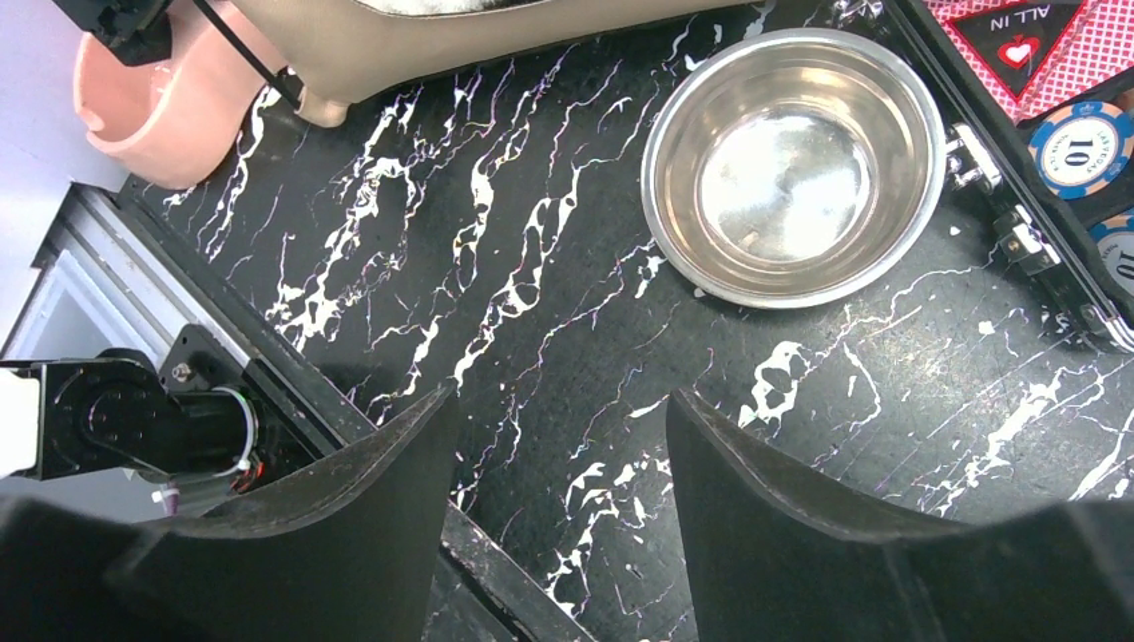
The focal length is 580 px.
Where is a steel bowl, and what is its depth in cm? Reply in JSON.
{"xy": [793, 166], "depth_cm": 30.1}
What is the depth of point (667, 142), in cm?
29.2
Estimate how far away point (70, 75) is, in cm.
47.8
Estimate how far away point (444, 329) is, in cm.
38.2
